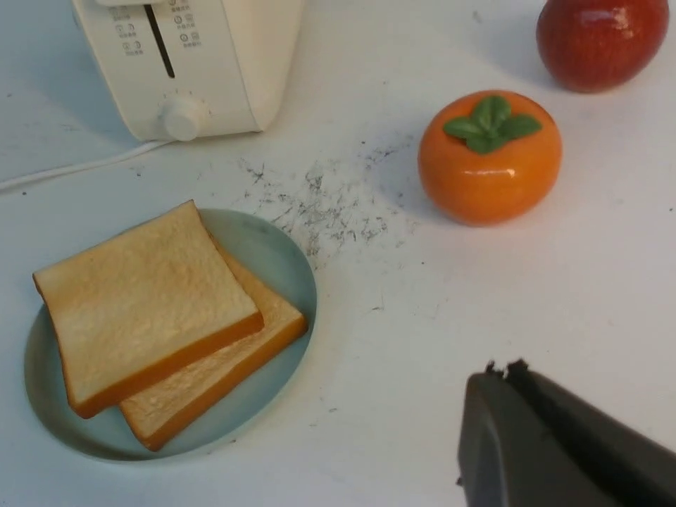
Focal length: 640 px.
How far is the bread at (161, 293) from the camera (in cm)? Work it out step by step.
Actual span: about 10.8 cm
Opposite edges: (58, 347), (225, 261)
Span in the image = sqrt((225 - 58)^2 + (347 - 261)^2) = 188 px
Depth = focal length * actual span / span in the image = 640 * 10.8 / 188 = 36.8 cm
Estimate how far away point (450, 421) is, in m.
0.327
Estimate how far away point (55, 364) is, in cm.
40.4
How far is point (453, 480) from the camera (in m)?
0.307
